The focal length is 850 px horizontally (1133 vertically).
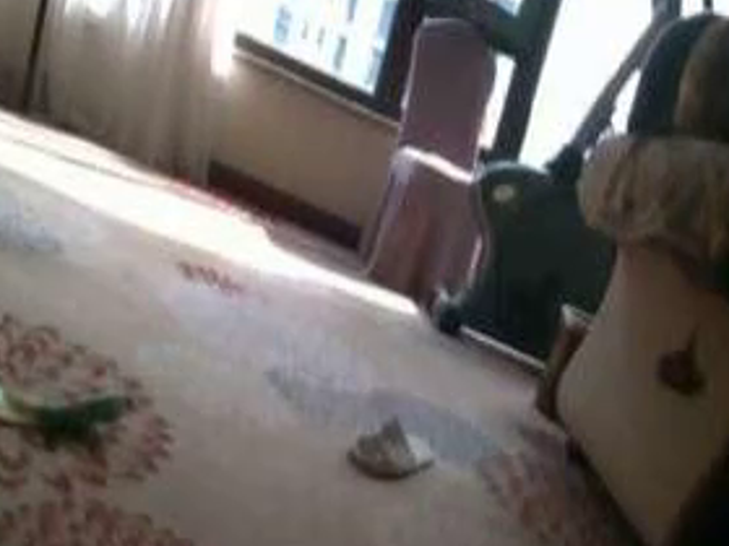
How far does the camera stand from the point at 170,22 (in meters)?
3.769

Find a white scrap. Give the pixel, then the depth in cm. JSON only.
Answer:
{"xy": [391, 453], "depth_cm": 160.0}

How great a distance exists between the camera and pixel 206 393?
62.41 inches

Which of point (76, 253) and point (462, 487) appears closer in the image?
point (462, 487)

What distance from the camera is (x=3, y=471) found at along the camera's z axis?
3.489 feet

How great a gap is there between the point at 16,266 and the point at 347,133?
7.568 feet

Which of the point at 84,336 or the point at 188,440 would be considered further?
the point at 84,336

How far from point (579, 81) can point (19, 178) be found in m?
2.589

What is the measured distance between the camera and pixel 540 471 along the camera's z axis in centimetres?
202.7

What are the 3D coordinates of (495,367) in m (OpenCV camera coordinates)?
(0.446, 0.247, 2.892)

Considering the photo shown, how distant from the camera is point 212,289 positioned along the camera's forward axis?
227.7 centimetres

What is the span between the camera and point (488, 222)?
3176mm

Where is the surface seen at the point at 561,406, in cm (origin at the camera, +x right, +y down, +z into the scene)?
(53.8, 27.8, 231.7)

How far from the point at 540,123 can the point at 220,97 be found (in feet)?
4.889

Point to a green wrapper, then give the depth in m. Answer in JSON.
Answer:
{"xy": [42, 409], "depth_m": 1.214}

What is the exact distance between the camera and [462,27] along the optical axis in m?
3.881

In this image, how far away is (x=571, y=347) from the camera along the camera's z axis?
8.192 feet

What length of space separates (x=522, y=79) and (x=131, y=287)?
252.6 centimetres
